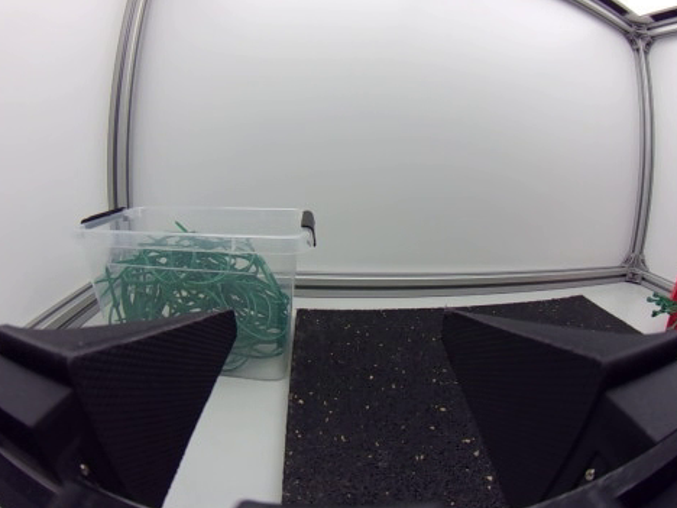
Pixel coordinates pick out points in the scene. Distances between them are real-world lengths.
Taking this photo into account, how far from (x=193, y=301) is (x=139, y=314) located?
3.00 inches

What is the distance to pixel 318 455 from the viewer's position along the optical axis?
0.794 ft

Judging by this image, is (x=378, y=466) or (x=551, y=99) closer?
(x=378, y=466)

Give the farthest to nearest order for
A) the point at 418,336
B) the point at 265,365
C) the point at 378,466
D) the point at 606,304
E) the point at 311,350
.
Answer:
1. the point at 606,304
2. the point at 418,336
3. the point at 311,350
4. the point at 265,365
5. the point at 378,466

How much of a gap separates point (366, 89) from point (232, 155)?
0.937 feet

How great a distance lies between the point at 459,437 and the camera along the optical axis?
0.848ft

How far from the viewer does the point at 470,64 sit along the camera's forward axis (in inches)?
21.98

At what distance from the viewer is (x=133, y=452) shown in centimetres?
5.0

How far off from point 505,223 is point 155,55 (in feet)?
2.728

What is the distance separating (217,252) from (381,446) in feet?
0.761

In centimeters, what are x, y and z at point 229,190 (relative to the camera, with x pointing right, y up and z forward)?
(-21.0, 12.0, 59.6)

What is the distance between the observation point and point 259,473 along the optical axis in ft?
0.736

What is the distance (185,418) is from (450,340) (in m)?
0.083

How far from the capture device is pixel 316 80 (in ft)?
1.811

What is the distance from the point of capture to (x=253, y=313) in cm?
32.6

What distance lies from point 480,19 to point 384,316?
0.648 m

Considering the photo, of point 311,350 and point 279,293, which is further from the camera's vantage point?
point 311,350

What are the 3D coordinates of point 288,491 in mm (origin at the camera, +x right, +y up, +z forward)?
(-37, -182, 201)

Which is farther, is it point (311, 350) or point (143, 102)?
point (143, 102)

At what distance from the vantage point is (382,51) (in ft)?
1.782

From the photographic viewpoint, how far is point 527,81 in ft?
1.878

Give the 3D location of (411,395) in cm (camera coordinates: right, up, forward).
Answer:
(7.8, -15.3, 32.4)

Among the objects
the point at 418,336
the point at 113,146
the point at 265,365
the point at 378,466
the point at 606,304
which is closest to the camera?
the point at 378,466
